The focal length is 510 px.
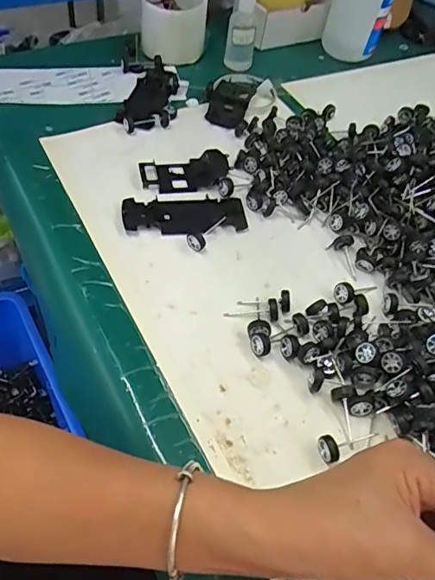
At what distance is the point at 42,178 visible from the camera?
52.9cm

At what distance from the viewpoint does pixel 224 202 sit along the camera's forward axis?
533 mm

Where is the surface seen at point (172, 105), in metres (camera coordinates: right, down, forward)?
(-0.057, -0.231, 0.639)

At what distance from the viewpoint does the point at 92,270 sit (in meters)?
0.46

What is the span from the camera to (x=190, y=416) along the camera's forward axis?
391 millimetres

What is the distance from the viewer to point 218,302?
1.511 ft

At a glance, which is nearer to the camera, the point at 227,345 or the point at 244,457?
the point at 244,457

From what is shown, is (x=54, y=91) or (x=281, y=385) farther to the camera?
(x=54, y=91)

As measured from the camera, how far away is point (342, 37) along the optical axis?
2.473 feet

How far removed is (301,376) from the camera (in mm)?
428

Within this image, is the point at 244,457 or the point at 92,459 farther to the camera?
the point at 244,457

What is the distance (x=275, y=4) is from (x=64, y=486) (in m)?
0.72

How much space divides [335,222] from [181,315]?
20.0 cm

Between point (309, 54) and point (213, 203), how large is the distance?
390 millimetres

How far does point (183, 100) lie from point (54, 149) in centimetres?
18.5

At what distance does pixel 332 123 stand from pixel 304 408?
398mm

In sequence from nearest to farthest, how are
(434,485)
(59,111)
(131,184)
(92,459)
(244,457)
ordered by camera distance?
(434,485) < (92,459) < (244,457) < (131,184) < (59,111)

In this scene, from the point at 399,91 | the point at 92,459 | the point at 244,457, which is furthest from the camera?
the point at 399,91

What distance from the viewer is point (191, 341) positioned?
0.43 meters

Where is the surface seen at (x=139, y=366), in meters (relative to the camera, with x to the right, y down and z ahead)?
(-0.064, 0.062, 0.410)

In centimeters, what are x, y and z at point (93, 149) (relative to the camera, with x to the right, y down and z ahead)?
(-14.1, -15.9, 57.1)

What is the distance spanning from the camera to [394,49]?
840mm
